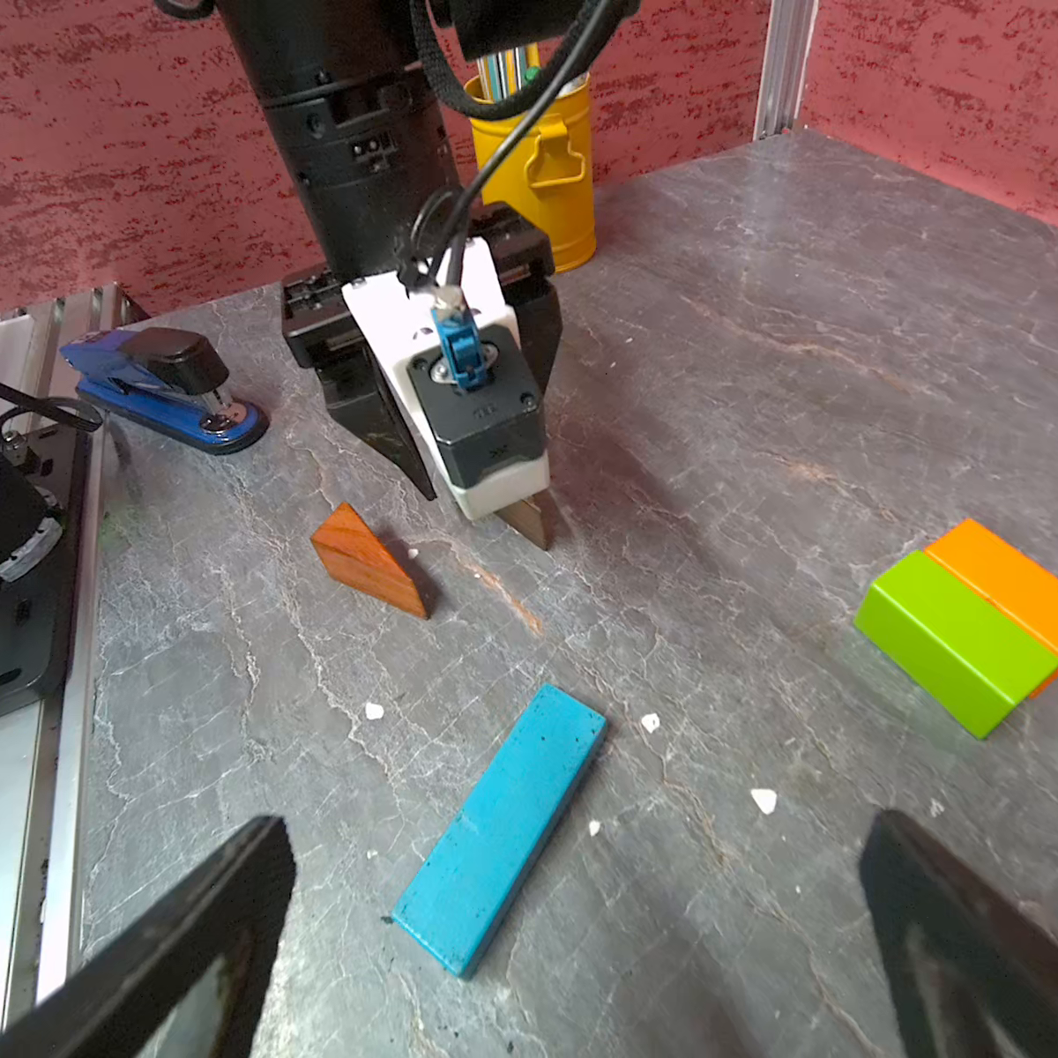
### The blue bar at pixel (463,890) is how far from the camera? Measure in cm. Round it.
19

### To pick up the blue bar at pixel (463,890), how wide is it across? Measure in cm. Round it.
3

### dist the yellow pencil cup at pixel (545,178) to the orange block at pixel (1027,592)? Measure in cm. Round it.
38

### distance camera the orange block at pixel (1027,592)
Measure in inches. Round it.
9

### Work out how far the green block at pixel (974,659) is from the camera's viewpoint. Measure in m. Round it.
0.22

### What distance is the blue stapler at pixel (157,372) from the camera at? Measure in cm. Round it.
34

